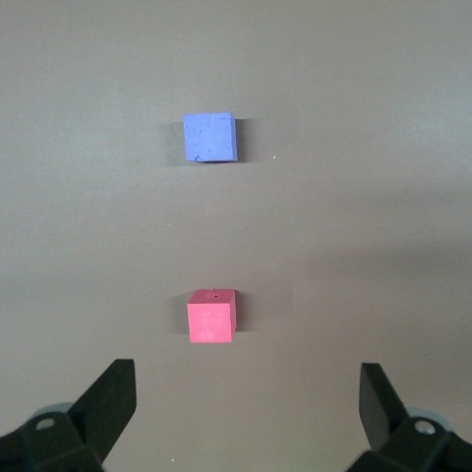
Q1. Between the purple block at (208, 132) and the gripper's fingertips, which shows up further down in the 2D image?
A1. The gripper's fingertips are further down in the 2D image.

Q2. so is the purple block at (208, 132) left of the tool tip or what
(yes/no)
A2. Yes

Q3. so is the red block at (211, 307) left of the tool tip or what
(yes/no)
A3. Yes

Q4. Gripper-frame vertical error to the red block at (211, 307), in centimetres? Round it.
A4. You'd move 6cm down.

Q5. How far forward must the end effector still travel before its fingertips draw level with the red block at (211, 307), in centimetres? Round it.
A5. Close to 36cm.

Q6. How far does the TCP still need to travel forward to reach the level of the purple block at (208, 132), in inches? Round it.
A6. Estimated 13in.

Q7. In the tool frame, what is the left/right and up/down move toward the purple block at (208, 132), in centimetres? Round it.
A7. The gripper should go 7cm left and 17cm up.

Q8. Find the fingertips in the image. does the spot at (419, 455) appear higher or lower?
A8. In the image, the spot at (419, 455) appears lower than the fingertips.

